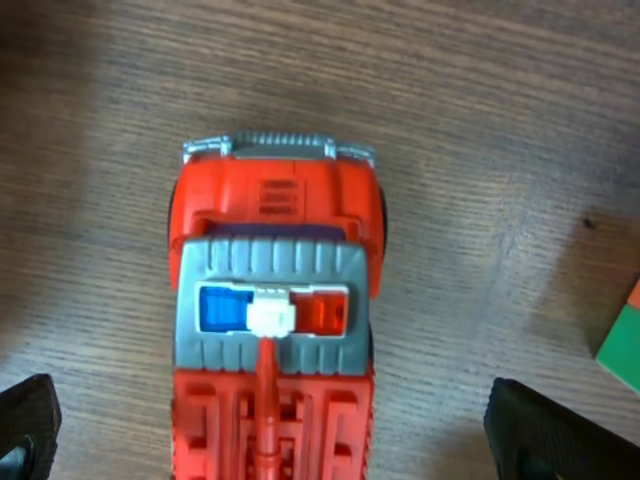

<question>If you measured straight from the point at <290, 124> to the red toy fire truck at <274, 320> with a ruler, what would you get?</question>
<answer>Around 3.2 inches.</answer>
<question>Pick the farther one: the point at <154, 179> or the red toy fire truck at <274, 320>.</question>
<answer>I'd go with the point at <154, 179>.</answer>
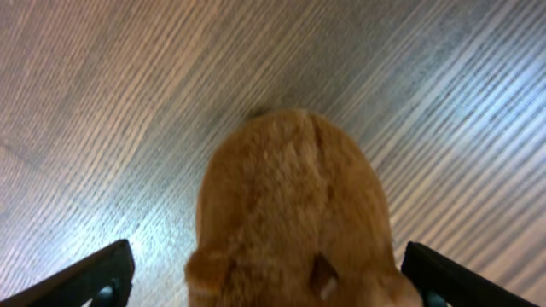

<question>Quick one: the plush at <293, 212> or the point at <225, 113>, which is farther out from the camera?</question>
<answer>Farther: the point at <225, 113></answer>
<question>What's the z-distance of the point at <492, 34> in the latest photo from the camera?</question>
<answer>Approximately 5.9 inches.</answer>
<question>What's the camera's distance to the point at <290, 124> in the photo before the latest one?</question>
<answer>The depth is 5.8 inches.</answer>
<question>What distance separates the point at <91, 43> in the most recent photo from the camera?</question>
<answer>6.2 inches from the camera.</answer>
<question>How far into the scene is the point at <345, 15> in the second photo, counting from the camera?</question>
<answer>Maybe 5.9 inches.</answer>
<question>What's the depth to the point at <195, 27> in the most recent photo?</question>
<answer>Somewhere near 6.0 inches.</answer>
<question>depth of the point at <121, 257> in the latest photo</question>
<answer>The camera is 3.4 inches from the point at <121, 257> in the latest photo.</answer>
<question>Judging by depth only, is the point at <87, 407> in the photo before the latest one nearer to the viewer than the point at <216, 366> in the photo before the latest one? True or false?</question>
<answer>False</answer>
